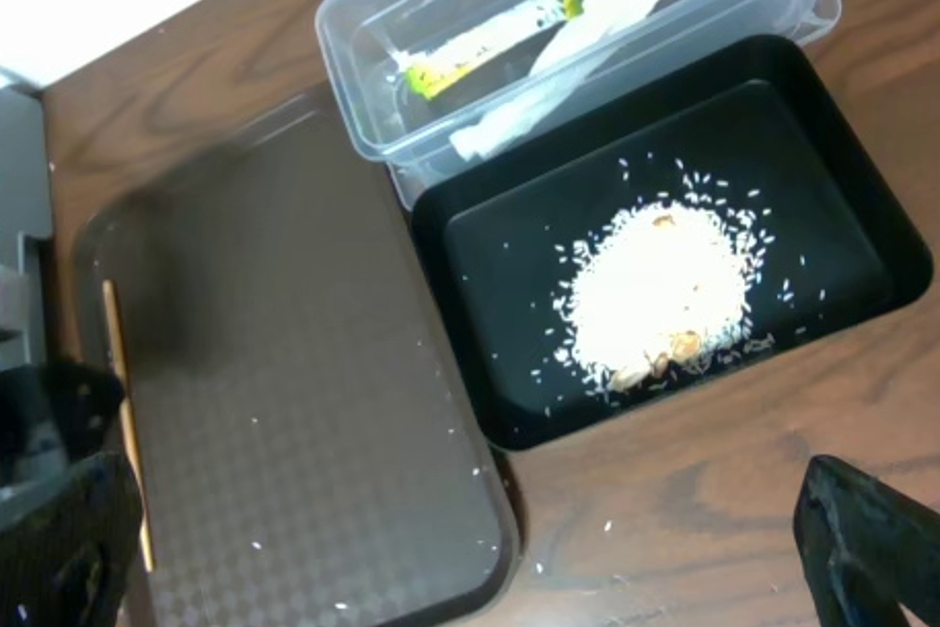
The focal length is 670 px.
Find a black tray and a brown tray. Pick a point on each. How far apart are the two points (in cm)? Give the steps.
Black tray: at (737, 116), depth ≈ 44.3 cm
Brown tray: at (334, 531), depth ≈ 46.1 cm
Gap across the image ≈ 39.3 cm
Depth gap = 46.1 − 44.3 = 1.8 cm
Straight-line distance = √(gap across the image² + depth gap²) = √(39.3² + 1.8²) = 39.3 cm
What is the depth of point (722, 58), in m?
0.431
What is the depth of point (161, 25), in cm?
64.0
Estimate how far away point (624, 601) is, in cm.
39.6
